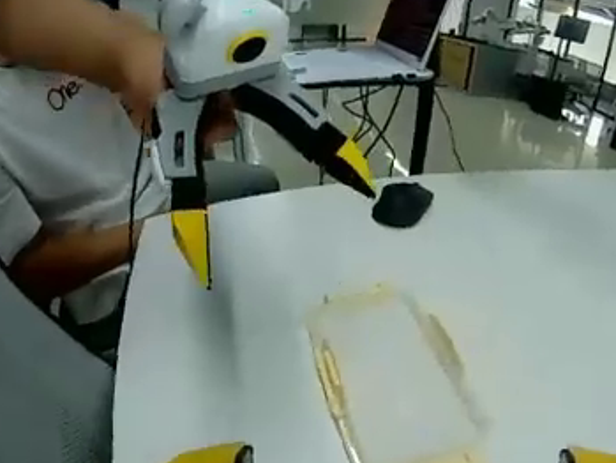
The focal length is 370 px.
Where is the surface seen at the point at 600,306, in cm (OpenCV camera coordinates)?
(32.7, 8.1, 31.8)

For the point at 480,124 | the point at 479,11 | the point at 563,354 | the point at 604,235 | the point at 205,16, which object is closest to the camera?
the point at 205,16

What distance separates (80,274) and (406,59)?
0.689m

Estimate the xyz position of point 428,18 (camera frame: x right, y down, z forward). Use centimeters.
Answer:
(18.7, -38.6, 56.1)

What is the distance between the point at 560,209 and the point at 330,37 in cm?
566.2

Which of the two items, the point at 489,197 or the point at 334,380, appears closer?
the point at 334,380

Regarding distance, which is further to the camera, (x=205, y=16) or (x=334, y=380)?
(x=334, y=380)

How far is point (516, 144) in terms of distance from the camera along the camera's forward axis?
9.254 feet

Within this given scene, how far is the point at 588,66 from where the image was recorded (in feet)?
12.171

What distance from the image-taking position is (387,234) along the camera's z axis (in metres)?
0.450

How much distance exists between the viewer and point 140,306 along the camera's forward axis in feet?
1.197

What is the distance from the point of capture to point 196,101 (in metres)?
0.241

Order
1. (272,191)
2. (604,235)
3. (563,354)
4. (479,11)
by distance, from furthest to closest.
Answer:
(479,11) > (272,191) > (604,235) > (563,354)

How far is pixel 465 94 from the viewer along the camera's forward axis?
4276 millimetres

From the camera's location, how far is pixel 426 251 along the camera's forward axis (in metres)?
0.418

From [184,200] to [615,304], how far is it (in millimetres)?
452

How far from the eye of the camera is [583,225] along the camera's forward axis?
459mm

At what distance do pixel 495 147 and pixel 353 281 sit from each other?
112.49 inches

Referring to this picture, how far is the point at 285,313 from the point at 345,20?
5.869 meters

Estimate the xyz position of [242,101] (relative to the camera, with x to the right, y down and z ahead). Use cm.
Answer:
(-5.4, -10.0, 27.5)

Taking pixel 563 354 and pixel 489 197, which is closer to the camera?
pixel 563 354

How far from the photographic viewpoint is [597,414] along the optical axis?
21.5cm

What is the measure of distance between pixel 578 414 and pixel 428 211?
33.2cm
